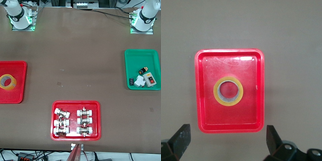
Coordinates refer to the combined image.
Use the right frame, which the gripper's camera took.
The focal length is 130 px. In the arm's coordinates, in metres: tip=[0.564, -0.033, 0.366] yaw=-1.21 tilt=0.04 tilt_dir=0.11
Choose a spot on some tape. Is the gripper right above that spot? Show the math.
Tape: at (228, 102)
Spot straight below the gripper: (233, 88)
Gap right in the picture ~ -0.021 m
Gap up in the picture ~ -0.044 m
Picture right, in the arm's axes = (cos(yaw), sin(yaw)) = (cos(-1.21), sin(-1.21)) = (0.353, -0.936)
Picture up, in the arm's axes = (-sin(yaw), cos(yaw)) = (0.936, 0.353)
Move = gap right * picture right + gap up * picture up = -0.021 * (0.353, -0.936) + (-0.044) * (0.936, 0.353) = (-0.049, 0.004) m
Goal = tip + move = (0.564, -0.033) + (-0.049, 0.004) = (0.515, -0.029) m
Length of the move = sqrt((-0.049)**2 + 0.004**2) = 0.049 m
Lined up (within 0.02 m)? 0.049 >= 0.02, so no
